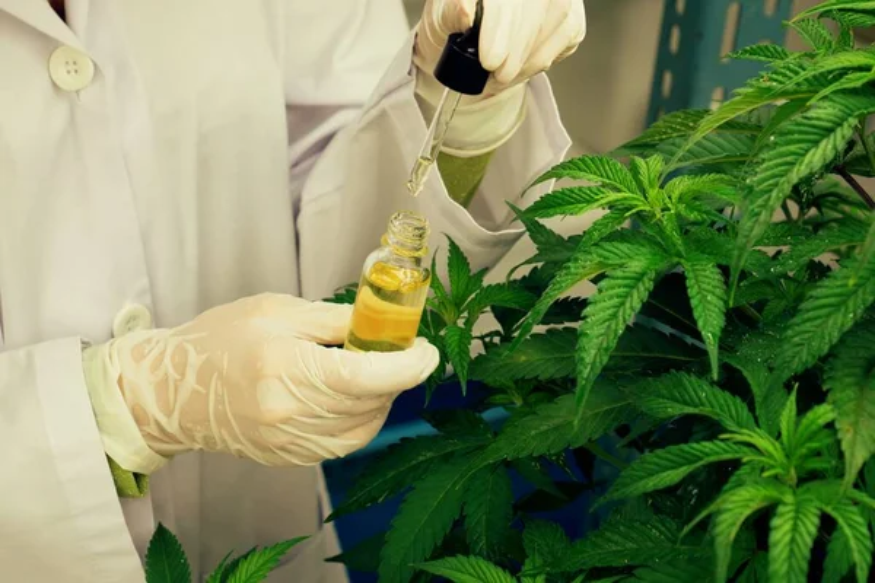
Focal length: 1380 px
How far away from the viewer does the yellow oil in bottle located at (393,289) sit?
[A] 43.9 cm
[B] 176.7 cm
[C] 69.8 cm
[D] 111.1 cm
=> [C] 69.8 cm
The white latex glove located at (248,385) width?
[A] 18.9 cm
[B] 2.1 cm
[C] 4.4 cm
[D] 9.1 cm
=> [D] 9.1 cm
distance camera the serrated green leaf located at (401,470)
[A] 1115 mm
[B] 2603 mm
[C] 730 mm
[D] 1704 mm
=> [C] 730 mm
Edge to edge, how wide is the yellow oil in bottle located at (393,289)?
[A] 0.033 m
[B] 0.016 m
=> [A] 0.033 m
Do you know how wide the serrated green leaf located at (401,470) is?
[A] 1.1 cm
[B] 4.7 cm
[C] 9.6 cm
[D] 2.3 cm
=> [D] 2.3 cm
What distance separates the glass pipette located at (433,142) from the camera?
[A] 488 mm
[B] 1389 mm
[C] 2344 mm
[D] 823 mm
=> [D] 823 mm
